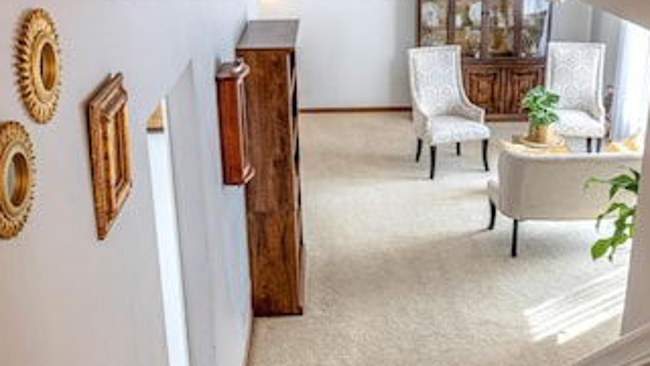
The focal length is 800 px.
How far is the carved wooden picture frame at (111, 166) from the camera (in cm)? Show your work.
Edges: (104, 79), (111, 229)
True size ≈ 34.2 cm
Apparent size = √((111 - 104)² + (229 - 79)²) = 150 px
Distance from the camera = focal length · true size / apparent size = 800 · 34.2 / 150 = 182.4 cm
